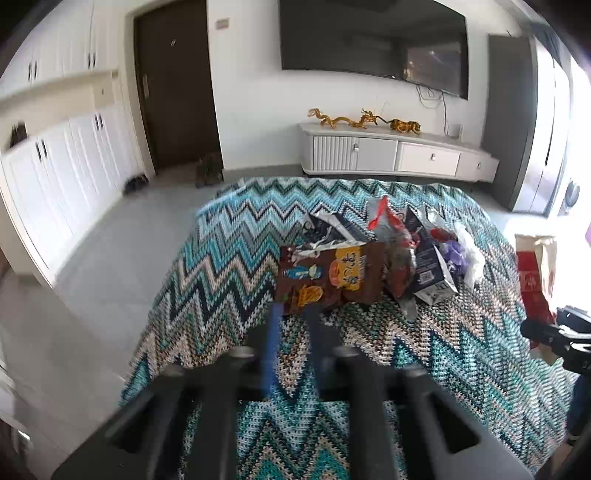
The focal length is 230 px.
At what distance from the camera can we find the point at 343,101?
4.331 feet

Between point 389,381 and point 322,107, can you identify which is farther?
point 322,107

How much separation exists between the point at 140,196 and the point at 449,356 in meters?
2.26

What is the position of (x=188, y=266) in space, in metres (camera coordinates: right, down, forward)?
(-0.139, 0.023, 0.280)

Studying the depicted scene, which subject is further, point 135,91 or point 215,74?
point 135,91

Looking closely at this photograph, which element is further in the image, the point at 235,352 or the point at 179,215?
the point at 179,215

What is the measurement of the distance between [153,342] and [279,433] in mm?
156

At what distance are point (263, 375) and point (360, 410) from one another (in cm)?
3.5

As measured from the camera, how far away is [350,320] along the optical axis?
0.22 meters

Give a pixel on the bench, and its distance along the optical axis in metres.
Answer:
[207,266], 0.279 metres

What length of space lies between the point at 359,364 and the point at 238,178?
169.7 cm

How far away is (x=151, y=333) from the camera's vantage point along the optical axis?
20.1 centimetres

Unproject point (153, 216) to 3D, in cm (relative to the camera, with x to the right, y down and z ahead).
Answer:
(-100.3, -23.0, 140.0)

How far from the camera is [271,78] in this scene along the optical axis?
3.944ft

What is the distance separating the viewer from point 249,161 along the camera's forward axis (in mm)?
1623

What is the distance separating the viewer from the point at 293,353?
194 mm

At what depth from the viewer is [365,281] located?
0.721 feet

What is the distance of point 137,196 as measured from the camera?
1706 mm
